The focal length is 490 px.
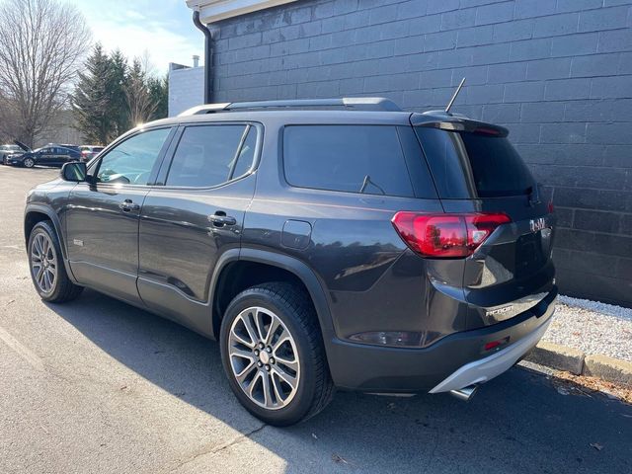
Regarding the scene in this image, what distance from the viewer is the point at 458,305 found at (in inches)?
92.0

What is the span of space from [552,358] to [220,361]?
103 inches

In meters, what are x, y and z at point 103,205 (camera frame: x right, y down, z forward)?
(-1.72, -0.25, 3.98)

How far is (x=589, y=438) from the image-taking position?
2973 millimetres

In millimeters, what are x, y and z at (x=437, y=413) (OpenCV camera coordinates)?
(786, 1136, 3172)

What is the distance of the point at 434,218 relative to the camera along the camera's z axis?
2.34m

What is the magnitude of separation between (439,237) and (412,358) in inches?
24.1

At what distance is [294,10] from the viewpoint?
7625 mm

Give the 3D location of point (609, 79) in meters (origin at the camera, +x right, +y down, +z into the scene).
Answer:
(3.01, -1.61, 5.04)

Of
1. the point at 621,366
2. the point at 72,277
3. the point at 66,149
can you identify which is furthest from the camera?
the point at 66,149

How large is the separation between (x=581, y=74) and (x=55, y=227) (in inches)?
216

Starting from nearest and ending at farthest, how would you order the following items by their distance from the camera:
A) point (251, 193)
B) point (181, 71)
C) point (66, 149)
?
1. point (251, 193)
2. point (181, 71)
3. point (66, 149)

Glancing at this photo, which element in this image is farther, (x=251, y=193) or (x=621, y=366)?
(x=621, y=366)

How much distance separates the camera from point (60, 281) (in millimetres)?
4602

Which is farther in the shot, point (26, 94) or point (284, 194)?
point (26, 94)

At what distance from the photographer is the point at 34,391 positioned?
3156 mm

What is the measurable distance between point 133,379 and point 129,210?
1239mm

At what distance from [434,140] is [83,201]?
3.10 meters

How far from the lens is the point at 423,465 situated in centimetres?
262

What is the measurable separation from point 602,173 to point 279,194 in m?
3.99

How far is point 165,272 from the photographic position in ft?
11.4

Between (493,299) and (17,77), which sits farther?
(17,77)

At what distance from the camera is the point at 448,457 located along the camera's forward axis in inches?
106
